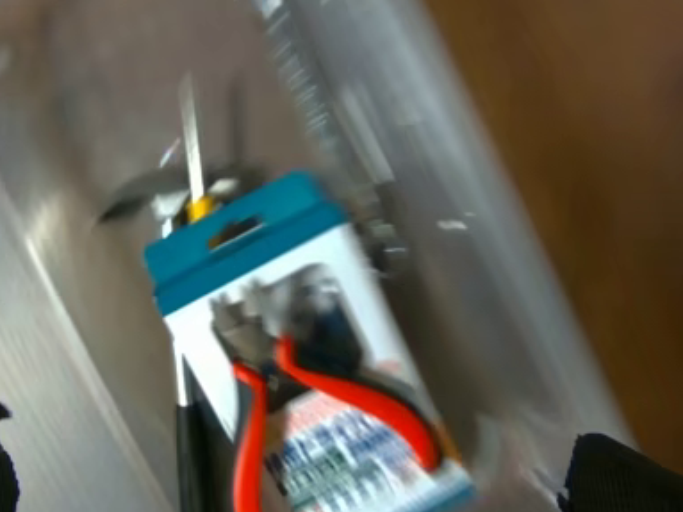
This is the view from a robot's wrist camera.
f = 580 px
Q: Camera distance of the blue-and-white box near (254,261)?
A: 22 centimeters
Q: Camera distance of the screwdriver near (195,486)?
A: 25 centimeters
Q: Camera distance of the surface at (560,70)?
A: 26 centimeters
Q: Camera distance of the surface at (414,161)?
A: 26 centimeters
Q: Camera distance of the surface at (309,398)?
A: 22 centimeters
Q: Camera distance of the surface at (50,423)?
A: 26 centimeters
